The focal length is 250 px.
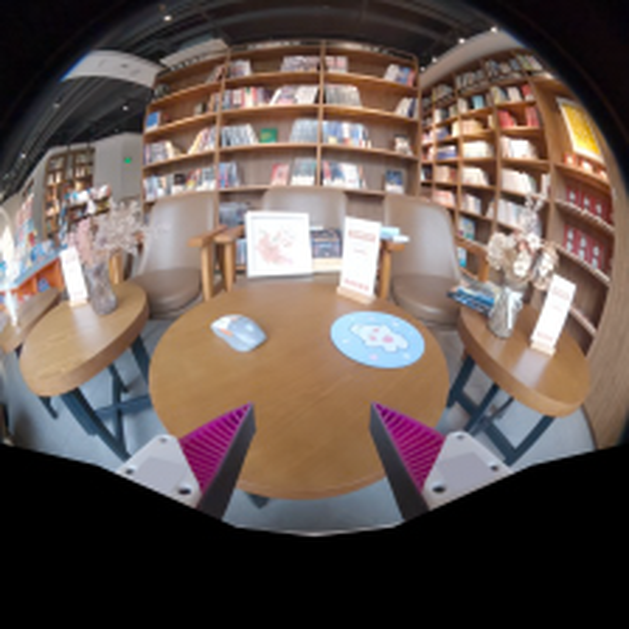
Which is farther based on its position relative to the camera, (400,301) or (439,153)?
(439,153)

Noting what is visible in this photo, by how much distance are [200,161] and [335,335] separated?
2287 mm

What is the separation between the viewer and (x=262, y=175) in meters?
2.00

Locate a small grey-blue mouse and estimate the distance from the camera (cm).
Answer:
(240,332), 44.9 cm

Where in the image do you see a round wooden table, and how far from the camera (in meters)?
(310, 394), 0.364 meters

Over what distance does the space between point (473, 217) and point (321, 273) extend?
107.94 inches

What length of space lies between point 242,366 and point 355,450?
0.24 m

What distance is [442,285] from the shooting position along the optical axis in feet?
3.62

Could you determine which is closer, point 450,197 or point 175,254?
point 175,254

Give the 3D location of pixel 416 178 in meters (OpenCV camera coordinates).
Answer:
(0.896, -1.186, 1.783)

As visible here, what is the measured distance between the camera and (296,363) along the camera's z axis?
0.43 m

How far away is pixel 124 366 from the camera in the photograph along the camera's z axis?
3.344 feet

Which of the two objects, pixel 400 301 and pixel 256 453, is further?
pixel 400 301

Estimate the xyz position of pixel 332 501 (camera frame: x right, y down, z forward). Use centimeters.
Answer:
(5.5, 57.4, 58.5)

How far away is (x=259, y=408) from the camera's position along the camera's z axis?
0.33 metres

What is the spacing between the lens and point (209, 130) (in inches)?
59.98

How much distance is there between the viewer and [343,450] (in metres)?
0.28

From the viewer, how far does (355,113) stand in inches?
60.99

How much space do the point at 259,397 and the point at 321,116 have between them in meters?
2.09
